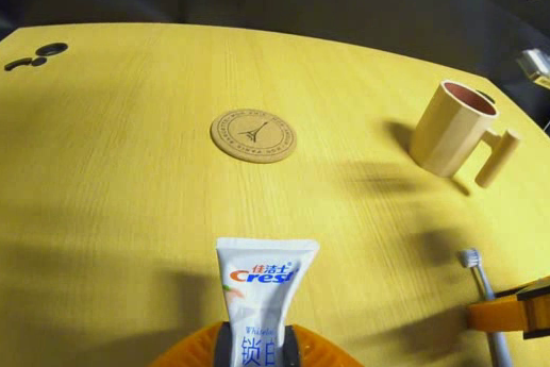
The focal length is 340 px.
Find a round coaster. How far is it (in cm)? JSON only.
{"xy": [250, 134], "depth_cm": 32.8}
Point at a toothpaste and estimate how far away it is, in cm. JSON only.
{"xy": [265, 265], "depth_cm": 12.9}
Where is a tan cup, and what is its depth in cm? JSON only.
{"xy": [459, 121], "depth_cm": 28.4}
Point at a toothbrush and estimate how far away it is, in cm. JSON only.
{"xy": [468, 256], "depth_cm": 24.9}
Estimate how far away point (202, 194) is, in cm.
25.9
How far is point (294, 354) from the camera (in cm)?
10.7
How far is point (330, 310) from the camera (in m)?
0.201
